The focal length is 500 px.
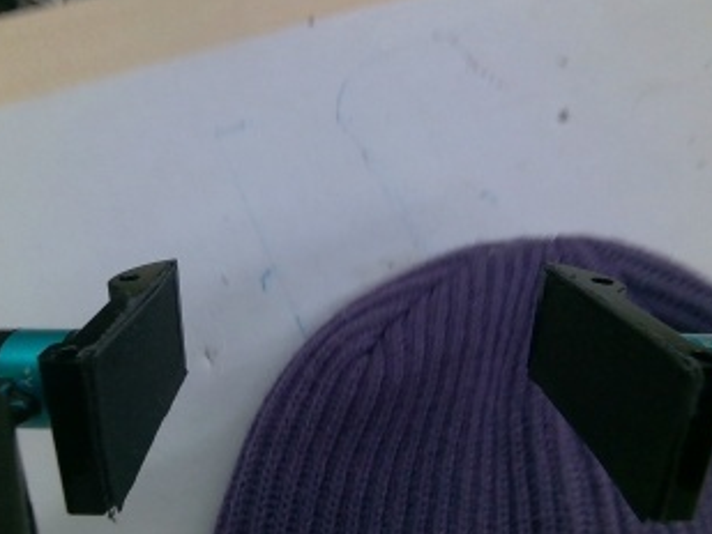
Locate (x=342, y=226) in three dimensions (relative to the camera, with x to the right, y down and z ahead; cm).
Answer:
(-0.5, -1.5, 18.4)

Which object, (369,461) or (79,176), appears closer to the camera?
(369,461)

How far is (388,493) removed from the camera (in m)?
0.139

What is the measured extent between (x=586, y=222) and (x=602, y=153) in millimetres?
34

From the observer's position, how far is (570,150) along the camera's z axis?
20.9cm

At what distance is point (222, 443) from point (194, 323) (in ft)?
0.131

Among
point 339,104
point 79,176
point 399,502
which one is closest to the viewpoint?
point 399,502

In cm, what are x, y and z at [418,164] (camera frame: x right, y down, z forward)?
(2.4, -4.0, 19.8)

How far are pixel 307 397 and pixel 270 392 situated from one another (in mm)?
12

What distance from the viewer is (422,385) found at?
152mm

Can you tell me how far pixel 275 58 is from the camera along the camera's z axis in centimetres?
21.1

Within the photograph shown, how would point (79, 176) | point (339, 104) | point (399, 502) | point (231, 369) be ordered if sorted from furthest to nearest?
point (339, 104) → point (79, 176) → point (231, 369) → point (399, 502)

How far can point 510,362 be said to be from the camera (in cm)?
15.4

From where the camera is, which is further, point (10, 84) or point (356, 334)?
point (10, 84)

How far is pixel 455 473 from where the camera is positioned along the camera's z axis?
0.143 meters

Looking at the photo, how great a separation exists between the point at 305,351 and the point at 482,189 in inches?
3.74

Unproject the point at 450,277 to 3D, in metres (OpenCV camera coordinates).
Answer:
(0.030, 0.003, 0.166)

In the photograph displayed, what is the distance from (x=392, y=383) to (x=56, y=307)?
114 mm

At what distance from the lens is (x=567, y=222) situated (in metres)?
0.195

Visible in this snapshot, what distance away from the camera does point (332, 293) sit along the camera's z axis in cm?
17.4

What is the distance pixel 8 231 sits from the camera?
16.9 centimetres

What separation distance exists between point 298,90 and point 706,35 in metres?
0.189

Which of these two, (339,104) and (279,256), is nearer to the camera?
(279,256)
